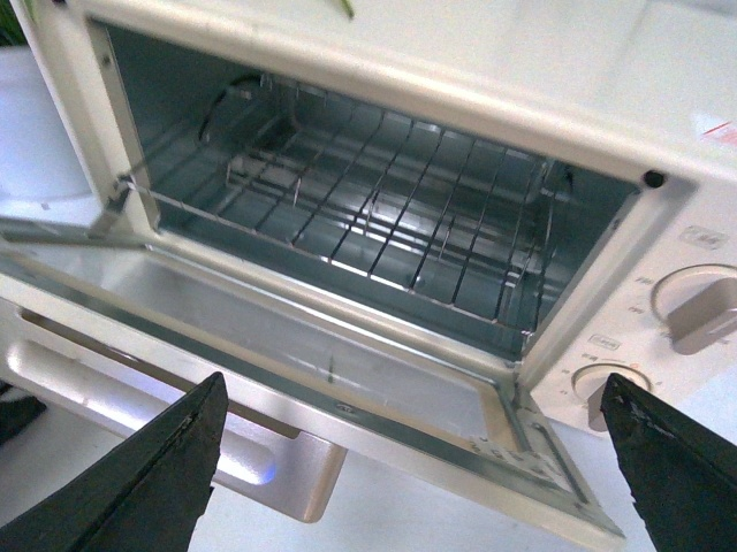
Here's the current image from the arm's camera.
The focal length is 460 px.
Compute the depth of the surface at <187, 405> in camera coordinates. About 85 mm
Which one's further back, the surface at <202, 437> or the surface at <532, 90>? The surface at <532, 90>
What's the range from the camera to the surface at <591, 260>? About 196 mm
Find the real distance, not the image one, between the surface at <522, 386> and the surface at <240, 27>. About 235 mm
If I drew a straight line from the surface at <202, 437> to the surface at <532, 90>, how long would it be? About 161 mm
